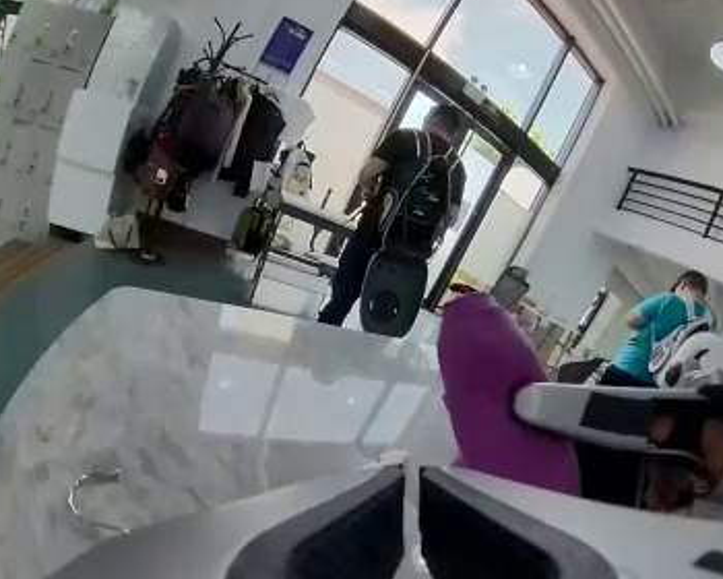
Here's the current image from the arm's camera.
Say the depth of the spot at pixel 476,358. Its depth is about 17.8 cm.
Judging from the image, how far is the backpack seen at 407,228 from the cloth seen at 484,398? Roughly 131.5 cm in a straight line.
Pick the nearer of the backpack seen at 407,228 and the coat rack seen at 219,98. The backpack.
Could you estimate how far the spot at pixel 480,114 is from the camera? Roughly 337.5 cm.
Is the spot at pixel 284,389 nearer than 20 cm to the camera or not? Answer yes or no. no
Given 26 cm, is the cloth seen at 484,398 nearer the camera than that? Answer yes or no. yes
